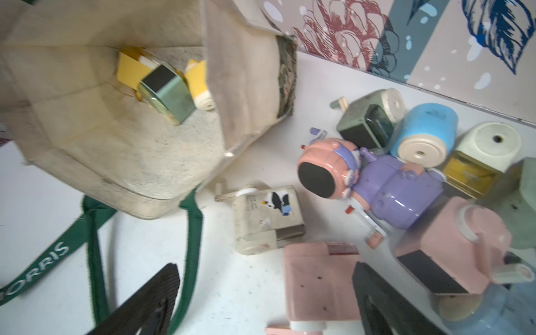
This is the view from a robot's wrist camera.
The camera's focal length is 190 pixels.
The cream tote bag near <130, 150> sits 33 centimeters from the gripper's fingertips.
The gripper's remaining advance to be level with the pink sharpener near <318, 284> is 5 centimeters.
With respect to the gripper tips, the lateral displacement of the pink sharpener near <318, 284> is 5 centimeters right.
In the wrist camera image, the vertical offset of the pink sharpener near <318, 284> from the gripper's pointing line is 9 centimeters down.
